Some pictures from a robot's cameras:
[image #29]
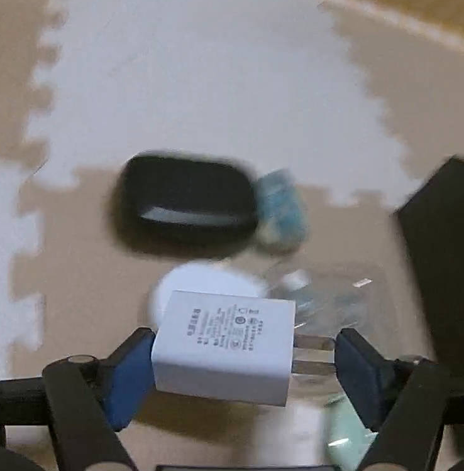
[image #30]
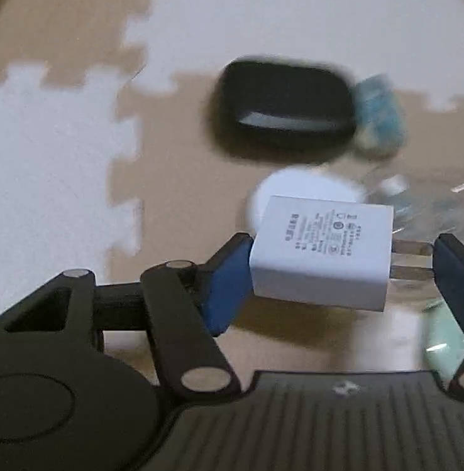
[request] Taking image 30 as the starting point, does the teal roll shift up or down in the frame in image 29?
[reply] down
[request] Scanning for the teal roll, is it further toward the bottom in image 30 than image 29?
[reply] no
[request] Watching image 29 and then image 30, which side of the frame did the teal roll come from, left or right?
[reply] left
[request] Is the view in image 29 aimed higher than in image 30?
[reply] yes
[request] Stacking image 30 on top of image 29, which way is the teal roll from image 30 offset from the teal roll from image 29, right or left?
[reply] right
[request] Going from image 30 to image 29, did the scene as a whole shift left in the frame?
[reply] yes
